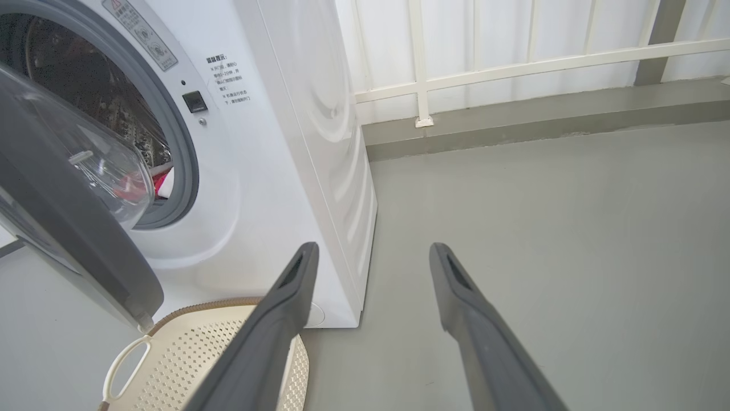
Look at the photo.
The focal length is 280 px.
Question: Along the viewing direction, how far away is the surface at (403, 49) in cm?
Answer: About 98.8 cm.

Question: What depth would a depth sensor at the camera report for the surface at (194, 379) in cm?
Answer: 50.8 cm or so.

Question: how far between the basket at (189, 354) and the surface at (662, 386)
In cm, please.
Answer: Approximately 77.0 cm.

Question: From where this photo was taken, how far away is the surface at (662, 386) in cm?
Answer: Roughly 36.6 cm from the viewpoint.

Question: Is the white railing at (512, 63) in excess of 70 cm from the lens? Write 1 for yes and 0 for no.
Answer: 1

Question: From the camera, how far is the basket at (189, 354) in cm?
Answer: Depth: 51.5 cm.

